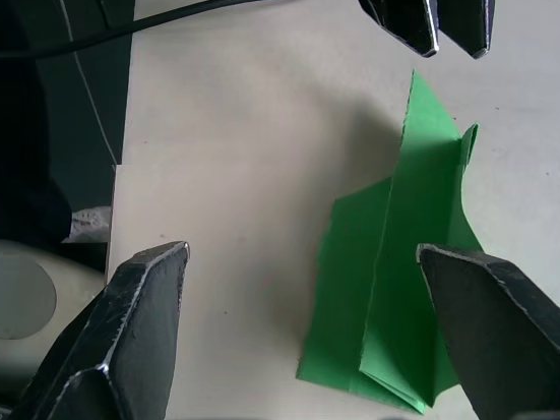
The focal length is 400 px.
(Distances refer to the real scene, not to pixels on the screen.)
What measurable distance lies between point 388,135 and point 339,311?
95 millimetres

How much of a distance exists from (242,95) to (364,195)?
0.08 meters

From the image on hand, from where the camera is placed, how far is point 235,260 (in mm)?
145

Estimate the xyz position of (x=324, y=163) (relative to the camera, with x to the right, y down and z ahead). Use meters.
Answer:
(0.020, -0.021, 0.177)

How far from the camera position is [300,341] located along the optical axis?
0.13 m

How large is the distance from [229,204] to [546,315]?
0.378ft

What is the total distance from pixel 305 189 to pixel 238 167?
3.0cm

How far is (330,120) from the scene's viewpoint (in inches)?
7.66

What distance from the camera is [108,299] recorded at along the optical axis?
0.221ft

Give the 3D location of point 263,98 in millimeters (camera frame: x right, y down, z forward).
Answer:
(-8, -56, 199)

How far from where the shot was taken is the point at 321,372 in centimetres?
12.9

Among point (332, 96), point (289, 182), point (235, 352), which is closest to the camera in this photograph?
point (235, 352)

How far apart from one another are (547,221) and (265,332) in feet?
0.42

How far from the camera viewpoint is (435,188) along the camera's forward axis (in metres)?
0.17

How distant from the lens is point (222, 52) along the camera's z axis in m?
0.22

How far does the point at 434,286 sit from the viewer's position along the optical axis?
0.319 feet

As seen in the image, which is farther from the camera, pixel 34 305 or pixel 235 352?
pixel 34 305

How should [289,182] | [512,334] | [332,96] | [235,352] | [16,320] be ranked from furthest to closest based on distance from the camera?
[16,320] → [332,96] → [289,182] → [235,352] → [512,334]

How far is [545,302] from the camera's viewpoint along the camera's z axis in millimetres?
66

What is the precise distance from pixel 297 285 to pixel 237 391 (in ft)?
0.13

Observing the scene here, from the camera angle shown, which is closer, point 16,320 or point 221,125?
point 221,125

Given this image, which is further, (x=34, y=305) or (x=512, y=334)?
(x=34, y=305)

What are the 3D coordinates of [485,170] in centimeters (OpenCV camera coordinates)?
(9.4, -1.8, 18.2)
